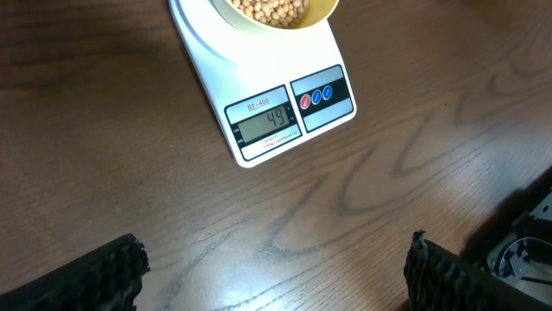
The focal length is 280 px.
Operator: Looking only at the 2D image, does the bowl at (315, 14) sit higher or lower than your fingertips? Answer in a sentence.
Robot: The bowl at (315, 14) is higher in the 2D image.
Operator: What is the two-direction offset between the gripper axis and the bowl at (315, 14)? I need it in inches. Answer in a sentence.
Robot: The alignment correction needed for the bowl at (315, 14) in the gripper's frame is 1.3 in to the right and 3.0 in up.
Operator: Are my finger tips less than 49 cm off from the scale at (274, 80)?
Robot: Yes
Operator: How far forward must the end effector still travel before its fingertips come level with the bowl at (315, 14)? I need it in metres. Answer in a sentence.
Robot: For the fingertips to be even with the bowl at (315, 14), the arm must advance 0.203 m.
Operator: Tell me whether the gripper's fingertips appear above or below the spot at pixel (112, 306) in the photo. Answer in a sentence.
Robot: In the photo, the gripper's fingertips are above the spot at pixel (112, 306).
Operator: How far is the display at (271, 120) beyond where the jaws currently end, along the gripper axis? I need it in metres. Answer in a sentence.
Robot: The approach depth from the fingertips to the display at (271, 120) is about 0.192 m.
